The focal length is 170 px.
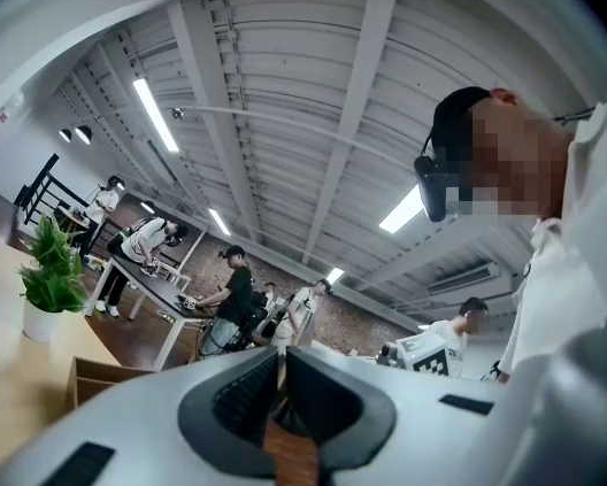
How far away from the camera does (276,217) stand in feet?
12.595

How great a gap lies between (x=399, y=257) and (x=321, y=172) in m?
2.069

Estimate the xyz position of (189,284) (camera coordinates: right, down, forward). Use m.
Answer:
(-3.379, 1.187, 4.388)

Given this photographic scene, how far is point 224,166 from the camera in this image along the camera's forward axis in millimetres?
2360

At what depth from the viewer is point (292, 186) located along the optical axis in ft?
9.096

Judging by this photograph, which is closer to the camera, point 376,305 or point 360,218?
point 360,218

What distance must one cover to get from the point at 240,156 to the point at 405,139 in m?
2.236

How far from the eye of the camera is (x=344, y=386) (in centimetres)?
5.8

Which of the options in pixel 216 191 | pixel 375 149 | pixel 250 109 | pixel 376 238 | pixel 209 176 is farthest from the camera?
pixel 216 191

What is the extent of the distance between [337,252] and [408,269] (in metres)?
1.649

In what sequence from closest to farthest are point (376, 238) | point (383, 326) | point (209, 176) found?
point (376, 238) < point (209, 176) < point (383, 326)

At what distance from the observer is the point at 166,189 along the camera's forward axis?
13.779 feet

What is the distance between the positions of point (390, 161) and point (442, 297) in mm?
2834

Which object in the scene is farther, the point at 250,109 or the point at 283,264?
the point at 283,264

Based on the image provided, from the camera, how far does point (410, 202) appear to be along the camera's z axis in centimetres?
136.2

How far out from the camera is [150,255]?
5.038 ft

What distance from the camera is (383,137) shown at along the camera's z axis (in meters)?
1.545

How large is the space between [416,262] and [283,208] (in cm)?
254.5

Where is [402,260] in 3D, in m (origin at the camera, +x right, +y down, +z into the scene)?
(1.760, 0.277, 2.875)

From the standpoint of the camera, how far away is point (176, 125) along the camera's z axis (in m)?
2.309

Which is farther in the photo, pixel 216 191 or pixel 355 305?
pixel 355 305

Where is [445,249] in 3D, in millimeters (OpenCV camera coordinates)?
(1827, 51, 1933)

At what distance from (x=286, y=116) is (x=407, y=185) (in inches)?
61.96
